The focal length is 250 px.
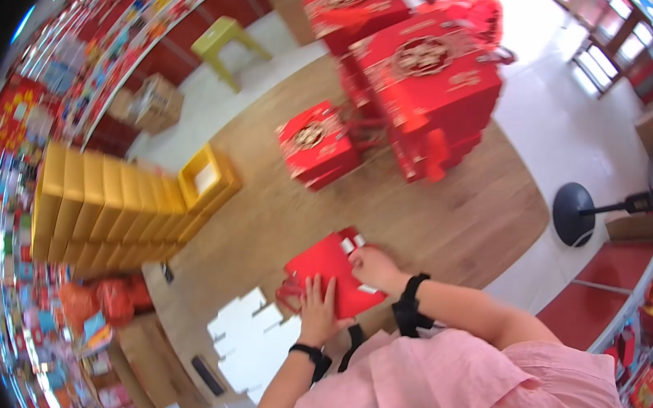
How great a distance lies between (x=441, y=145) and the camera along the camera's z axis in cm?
28.8

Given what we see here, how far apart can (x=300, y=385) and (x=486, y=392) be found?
32.6 centimetres

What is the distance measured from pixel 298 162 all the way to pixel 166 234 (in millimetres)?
445

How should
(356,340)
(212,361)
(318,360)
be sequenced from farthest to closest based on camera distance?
(212,361) → (356,340) → (318,360)

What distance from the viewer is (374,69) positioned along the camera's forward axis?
0.26m

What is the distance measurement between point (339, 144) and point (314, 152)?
54 millimetres

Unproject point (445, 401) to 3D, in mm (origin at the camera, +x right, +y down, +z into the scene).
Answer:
(102, 175, 152)

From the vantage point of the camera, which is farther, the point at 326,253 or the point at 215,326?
the point at 215,326

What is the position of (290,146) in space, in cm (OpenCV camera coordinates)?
(-7.8, -12.3, 52.5)

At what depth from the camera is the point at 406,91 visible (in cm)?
23.7

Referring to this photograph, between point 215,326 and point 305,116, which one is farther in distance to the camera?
point 215,326

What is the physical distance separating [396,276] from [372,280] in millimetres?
41

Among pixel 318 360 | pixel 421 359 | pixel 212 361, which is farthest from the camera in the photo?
pixel 212 361

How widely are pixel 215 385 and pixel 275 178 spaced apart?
705mm

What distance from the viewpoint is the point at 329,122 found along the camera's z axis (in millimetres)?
500

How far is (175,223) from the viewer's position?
1.964 feet

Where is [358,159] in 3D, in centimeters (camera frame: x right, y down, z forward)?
(7.6, -10.7, 60.1)

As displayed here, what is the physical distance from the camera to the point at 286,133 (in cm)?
53.5

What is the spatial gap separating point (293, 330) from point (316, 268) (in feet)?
0.60

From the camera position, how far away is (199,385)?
0.64 metres

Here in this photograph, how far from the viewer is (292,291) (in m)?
0.59

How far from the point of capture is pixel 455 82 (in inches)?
8.53
